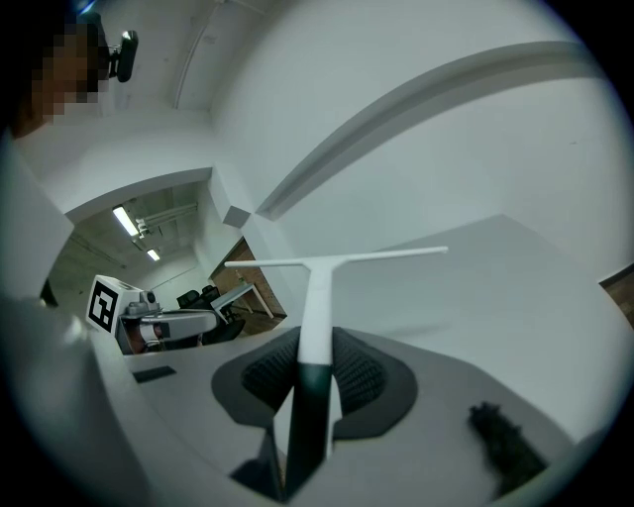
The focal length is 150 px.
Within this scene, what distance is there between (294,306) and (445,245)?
1.438m

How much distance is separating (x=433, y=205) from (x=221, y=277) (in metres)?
4.774

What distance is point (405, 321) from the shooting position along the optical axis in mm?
324

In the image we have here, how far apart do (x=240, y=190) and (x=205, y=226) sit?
2187 millimetres

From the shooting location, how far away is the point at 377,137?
26.38 inches

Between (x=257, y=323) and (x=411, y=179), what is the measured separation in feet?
10.158

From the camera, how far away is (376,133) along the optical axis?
66.2 cm

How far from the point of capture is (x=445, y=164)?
21.53 inches

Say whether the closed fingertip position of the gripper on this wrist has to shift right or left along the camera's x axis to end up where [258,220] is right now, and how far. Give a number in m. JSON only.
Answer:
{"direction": "left", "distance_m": 0.592}

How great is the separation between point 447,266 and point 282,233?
1.334 meters

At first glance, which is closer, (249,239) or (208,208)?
(249,239)

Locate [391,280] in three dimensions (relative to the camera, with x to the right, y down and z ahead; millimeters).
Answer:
(275, 97, 534)

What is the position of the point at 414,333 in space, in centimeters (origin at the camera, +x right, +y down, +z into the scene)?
(21.0, 17.2, 27.7)

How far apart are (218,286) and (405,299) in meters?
5.848

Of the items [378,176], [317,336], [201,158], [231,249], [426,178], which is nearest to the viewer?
[317,336]

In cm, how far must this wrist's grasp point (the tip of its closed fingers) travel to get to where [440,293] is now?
41.0

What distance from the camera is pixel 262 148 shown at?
38.98 inches

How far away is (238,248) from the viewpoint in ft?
7.705

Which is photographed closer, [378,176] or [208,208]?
[378,176]

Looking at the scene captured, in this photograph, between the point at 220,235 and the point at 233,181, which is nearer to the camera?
the point at 233,181

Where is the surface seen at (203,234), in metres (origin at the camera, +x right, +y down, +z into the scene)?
(-2.745, -0.502, 3.015)

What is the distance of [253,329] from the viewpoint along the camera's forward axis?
2.453 meters

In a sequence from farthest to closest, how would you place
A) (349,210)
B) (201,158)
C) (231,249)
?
(231,249) > (201,158) > (349,210)

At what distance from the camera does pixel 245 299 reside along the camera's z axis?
326.3 centimetres

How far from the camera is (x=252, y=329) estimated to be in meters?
2.452

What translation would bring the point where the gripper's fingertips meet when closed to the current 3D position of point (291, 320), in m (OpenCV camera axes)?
(-0.113, 0.228, 0.506)

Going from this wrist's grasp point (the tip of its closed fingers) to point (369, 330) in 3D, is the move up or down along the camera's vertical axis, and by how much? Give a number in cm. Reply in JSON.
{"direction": "down", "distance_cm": 14.4}
